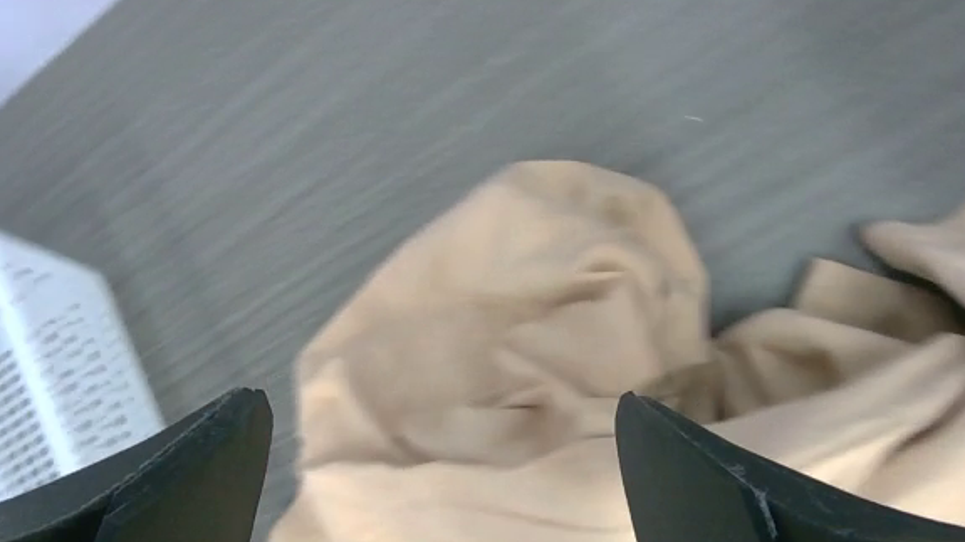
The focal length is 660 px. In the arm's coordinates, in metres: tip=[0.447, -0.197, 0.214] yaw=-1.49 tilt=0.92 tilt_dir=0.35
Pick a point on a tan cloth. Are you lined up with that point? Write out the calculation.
Tan cloth: pixel (386, 515)
Spot straight below the gripper: (557, 368)
Gap right in the picture ≈ -0.074 m
Gap up in the picture ≈ -0.066 m
Picture right, in the arm's axes = (cos(yaw), sin(yaw)) = (cos(-1.49), sin(-1.49)) = (0.081, -0.997)
Picture up, in the arm's axes = (-sin(yaw), cos(yaw)) = (0.997, 0.081)
Move = gap right · picture right + gap up · picture up = -0.074 · (0.081, -0.997) + (-0.066) · (0.997, 0.081) = (-0.072, 0.068) m
New position = tip + move = (0.447, -0.197) + (-0.072, 0.068) = (0.375, -0.129) m
Length of the move = √((-0.072)² + 0.068²) = 0.099 m
Lined up (within 0.02 m)? 0.099 ≥ 0.02, so no
